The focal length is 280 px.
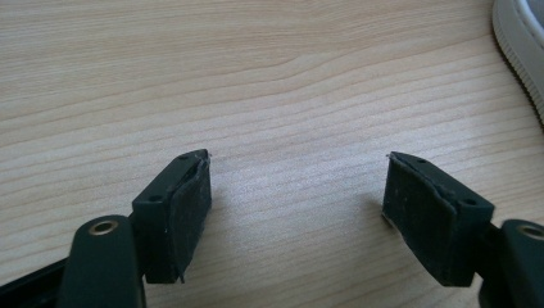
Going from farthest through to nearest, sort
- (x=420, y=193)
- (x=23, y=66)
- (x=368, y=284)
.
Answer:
(x=23, y=66)
(x=368, y=284)
(x=420, y=193)

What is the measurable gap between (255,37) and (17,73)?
0.407 ft

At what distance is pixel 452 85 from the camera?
0.138 m

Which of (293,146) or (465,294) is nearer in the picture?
(465,294)

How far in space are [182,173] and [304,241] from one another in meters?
0.052

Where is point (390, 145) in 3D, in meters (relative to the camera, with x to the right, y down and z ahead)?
(0.052, -0.004, 0.121)

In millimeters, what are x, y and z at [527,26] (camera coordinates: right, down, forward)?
(126, -63, 137)

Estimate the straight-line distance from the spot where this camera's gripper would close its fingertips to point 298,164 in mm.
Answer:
4

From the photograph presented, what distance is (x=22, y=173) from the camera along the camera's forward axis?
0.114 m

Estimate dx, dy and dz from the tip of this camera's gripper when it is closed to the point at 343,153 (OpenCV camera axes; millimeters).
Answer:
(21, -8, 5)

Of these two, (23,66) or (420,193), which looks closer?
(420,193)

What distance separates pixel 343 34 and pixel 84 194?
0.150 meters

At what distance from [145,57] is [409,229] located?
5.76 inches

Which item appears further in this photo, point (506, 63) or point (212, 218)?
point (506, 63)

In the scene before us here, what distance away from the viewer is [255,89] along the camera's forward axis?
136 millimetres

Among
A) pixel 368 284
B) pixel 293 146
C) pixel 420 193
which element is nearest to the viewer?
pixel 420 193

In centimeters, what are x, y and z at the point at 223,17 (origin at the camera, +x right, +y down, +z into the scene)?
(-2.9, -8.1, 16.4)

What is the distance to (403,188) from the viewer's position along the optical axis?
8.2cm

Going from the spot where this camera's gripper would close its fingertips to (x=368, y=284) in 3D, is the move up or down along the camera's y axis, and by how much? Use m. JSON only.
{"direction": "down", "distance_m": 0.037}

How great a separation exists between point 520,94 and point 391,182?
10.4 centimetres

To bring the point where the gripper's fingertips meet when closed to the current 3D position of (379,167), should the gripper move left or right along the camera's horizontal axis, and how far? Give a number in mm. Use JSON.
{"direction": "right", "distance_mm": 35}

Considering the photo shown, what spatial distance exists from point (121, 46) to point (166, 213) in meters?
0.128

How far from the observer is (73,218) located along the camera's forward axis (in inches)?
4.13

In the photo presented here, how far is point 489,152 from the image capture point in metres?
0.120

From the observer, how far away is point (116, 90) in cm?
13.6

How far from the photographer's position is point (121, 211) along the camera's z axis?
0.107 m

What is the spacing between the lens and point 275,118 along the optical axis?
12.8 centimetres
